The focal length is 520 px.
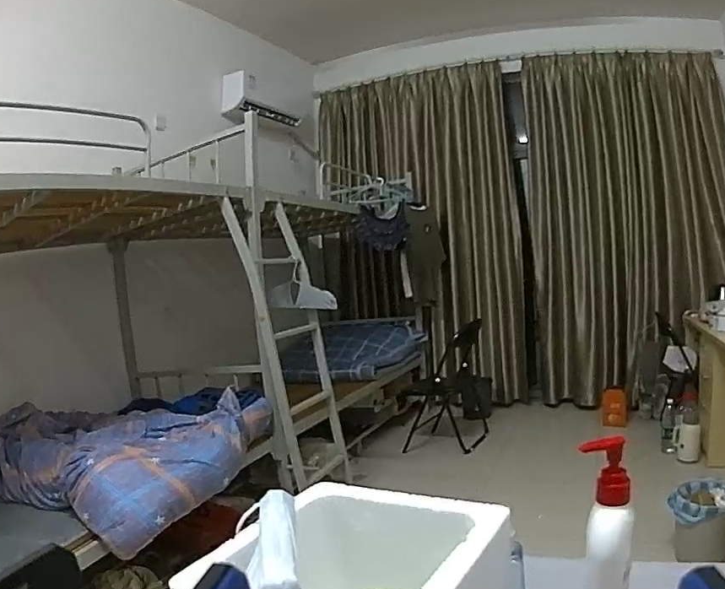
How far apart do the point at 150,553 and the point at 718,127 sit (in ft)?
13.837

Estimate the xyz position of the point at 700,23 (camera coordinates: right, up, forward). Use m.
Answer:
(2.382, 2.331, 3.016)

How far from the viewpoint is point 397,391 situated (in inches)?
142.85

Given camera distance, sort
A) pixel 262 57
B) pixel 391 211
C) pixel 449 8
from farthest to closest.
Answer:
pixel 262 57 → pixel 449 8 → pixel 391 211

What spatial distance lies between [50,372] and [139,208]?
3.023 ft

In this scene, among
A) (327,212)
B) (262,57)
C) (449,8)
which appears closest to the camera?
(327,212)

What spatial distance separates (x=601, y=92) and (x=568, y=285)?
1523mm

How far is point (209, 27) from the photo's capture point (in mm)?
3287

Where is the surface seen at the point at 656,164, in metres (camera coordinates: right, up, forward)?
(2.023, 1.050, 3.247)

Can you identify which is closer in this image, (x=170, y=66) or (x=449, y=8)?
(x=170, y=66)

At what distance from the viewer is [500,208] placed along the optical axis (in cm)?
375.4

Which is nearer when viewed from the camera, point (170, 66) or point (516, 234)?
point (170, 66)

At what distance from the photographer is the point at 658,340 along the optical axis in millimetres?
2962

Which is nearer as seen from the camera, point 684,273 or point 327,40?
point 684,273

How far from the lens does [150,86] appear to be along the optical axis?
9.306ft

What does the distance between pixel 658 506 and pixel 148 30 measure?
12.696ft

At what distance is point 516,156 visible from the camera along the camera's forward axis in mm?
3823

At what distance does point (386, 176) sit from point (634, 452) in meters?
2.768

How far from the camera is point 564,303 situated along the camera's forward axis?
355.4 cm

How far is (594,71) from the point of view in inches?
133.49

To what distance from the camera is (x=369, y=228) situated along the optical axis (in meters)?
3.106

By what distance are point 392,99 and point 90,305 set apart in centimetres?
280.9

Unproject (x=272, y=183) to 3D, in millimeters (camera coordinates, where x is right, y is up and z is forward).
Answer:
(-706, 868, 3906)
